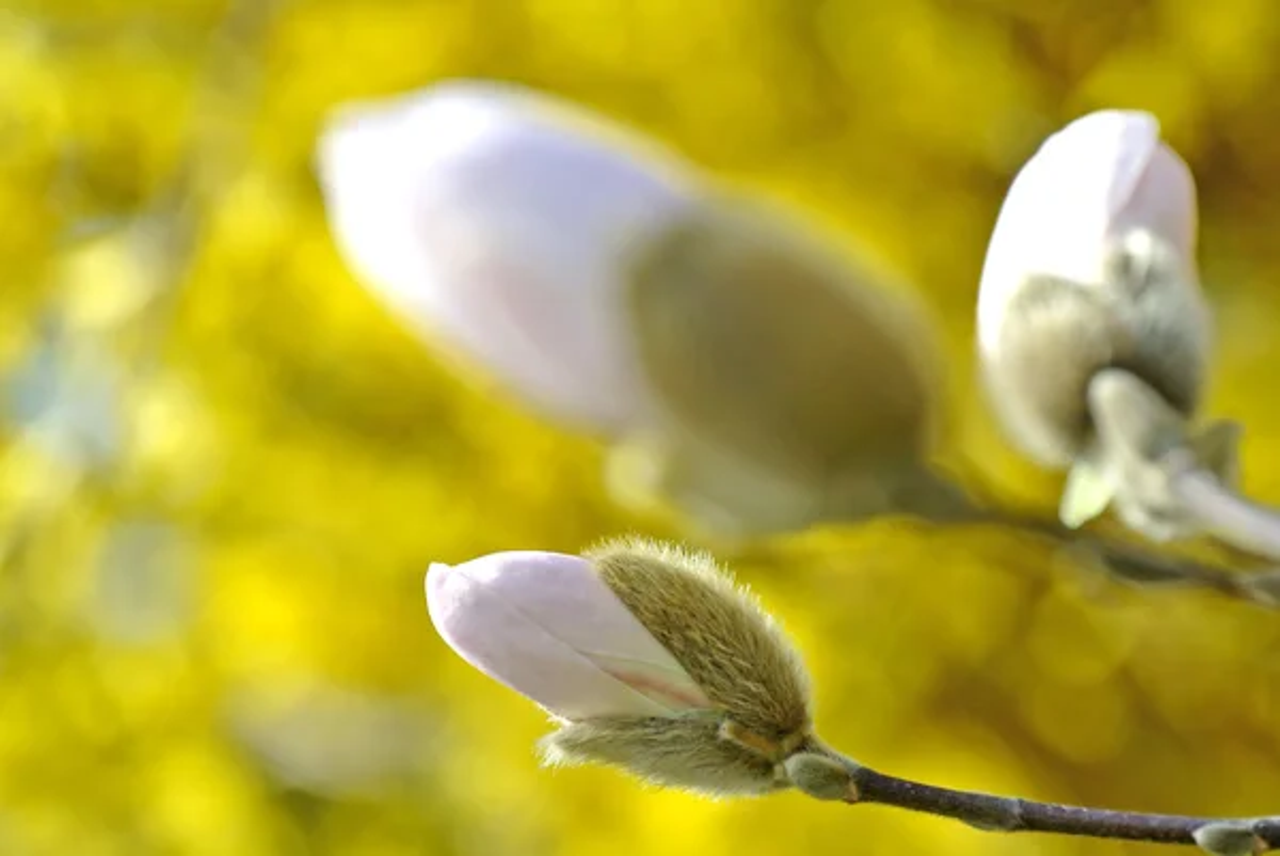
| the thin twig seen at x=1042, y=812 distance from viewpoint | 19 cm |
